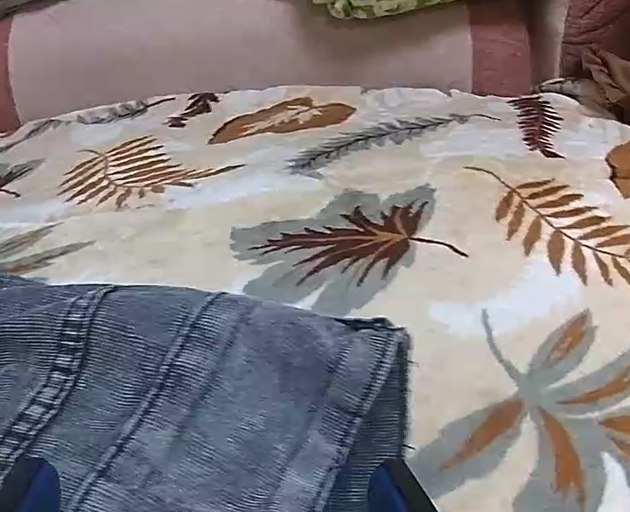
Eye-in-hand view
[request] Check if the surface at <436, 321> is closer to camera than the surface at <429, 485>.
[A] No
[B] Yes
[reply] A
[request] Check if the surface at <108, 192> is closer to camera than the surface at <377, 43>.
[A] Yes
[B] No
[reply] A
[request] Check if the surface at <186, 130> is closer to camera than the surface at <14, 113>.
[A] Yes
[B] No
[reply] A
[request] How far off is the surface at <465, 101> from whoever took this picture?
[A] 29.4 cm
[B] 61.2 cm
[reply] B
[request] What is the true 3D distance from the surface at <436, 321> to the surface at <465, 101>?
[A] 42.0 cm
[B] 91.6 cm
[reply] A
